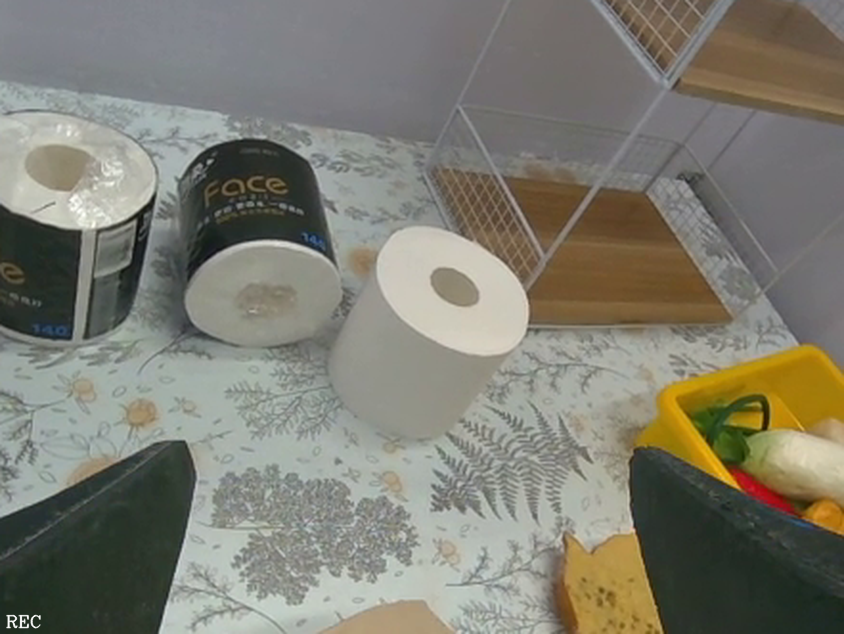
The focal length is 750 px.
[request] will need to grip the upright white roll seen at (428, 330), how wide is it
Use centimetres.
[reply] 9.9 centimetres.
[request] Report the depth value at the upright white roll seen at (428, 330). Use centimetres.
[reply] 45.6 centimetres.
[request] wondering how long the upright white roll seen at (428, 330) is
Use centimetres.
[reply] 14.5 centimetres.
